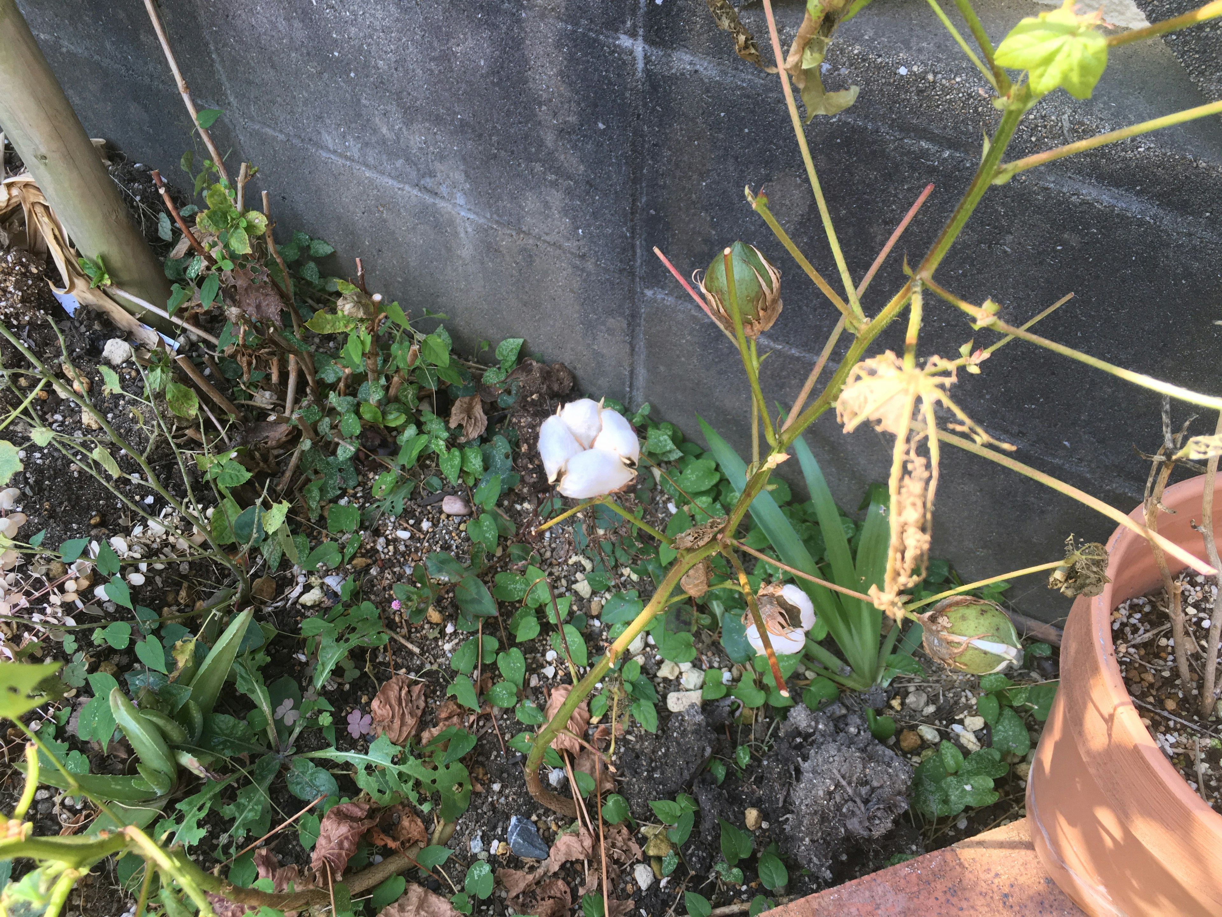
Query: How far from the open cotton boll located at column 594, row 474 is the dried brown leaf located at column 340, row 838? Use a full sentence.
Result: Between the dried brown leaf located at column 340, row 838 and the open cotton boll located at column 594, row 474, the distance is 32.7 cm.
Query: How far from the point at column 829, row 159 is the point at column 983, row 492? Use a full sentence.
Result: Between the point at column 983, row 492 and the point at column 829, row 159, the distance is 26.8 cm.
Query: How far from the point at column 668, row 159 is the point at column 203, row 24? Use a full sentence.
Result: Between the point at column 203, row 24 and the point at column 668, row 159, the distance is 45.9 cm.
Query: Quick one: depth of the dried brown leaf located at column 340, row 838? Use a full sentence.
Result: From the lens, the dried brown leaf located at column 340, row 838 is about 64.5 cm away.
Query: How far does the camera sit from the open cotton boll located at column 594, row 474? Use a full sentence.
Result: The open cotton boll located at column 594, row 474 lies at roughly 50.2 cm from the camera.
